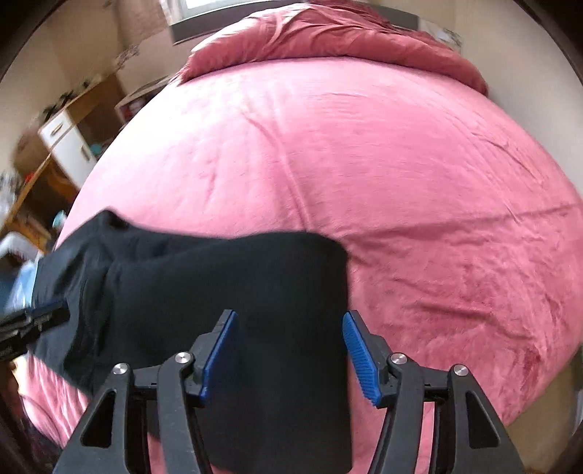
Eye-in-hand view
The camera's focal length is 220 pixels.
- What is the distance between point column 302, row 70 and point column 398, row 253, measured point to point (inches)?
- Roughly 26.7 inches.
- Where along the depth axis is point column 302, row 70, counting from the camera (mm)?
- Roughly 538 millimetres.
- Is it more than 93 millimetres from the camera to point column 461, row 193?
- Yes.
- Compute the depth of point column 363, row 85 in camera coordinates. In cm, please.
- Roughly 43.3 centimetres.
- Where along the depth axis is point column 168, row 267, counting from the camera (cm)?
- Roughly 15.8 centimetres.
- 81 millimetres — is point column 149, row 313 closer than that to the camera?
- No.
